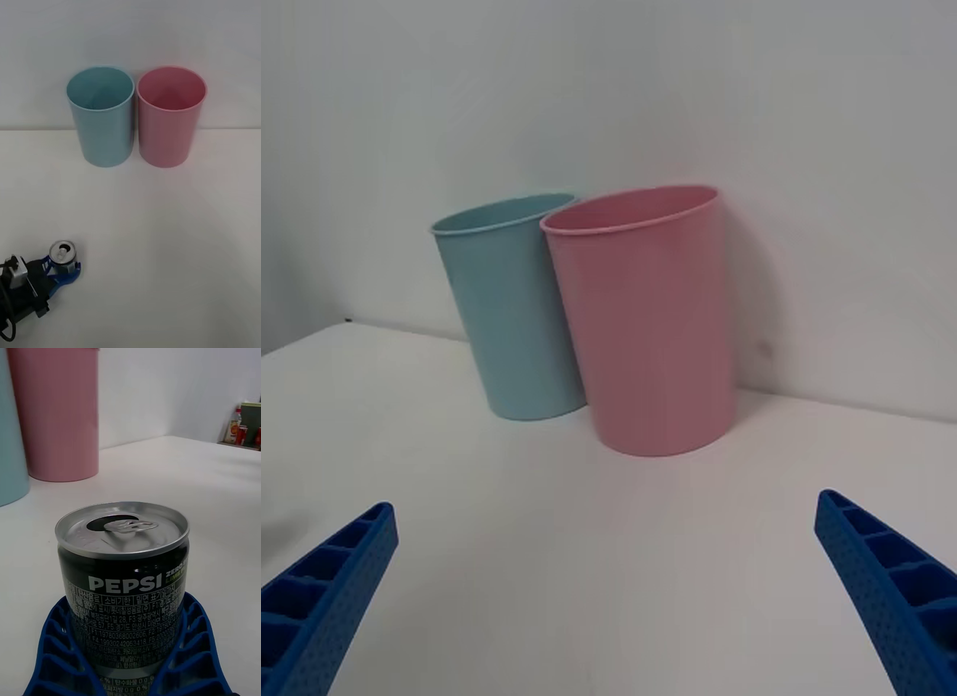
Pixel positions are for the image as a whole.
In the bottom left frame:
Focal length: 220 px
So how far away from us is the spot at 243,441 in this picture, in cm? Depth: 147.6 cm.
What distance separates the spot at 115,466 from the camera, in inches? The spot at 115,466 sits about 20.7 in away.
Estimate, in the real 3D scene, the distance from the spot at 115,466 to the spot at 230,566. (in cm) About 36.7 cm.
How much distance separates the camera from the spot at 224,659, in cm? The spot at 224,659 sits about 15.8 cm away.
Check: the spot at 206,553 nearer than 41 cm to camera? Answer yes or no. yes
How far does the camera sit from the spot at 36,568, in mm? Approximately 226 mm.
